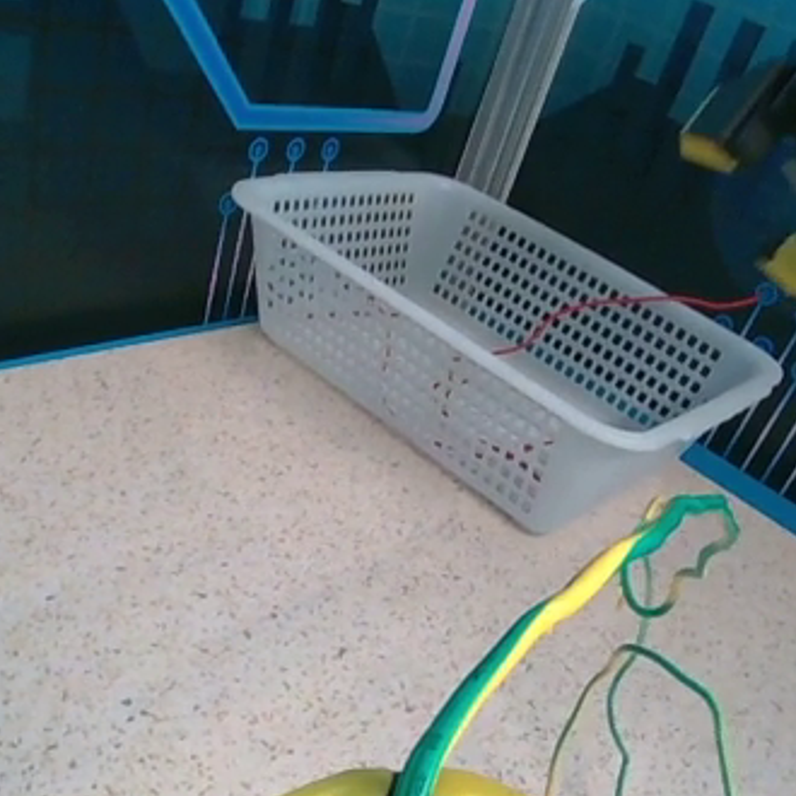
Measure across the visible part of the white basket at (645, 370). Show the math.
True size ≈ 31.1 cm
Edges: (252, 217), (674, 455)
Size in pixels = sqrt((674 - 252)^2 + (455 - 217)^2) = 484 px
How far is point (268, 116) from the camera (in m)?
0.65
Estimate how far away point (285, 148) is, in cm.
68.3
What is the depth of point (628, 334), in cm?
73.7
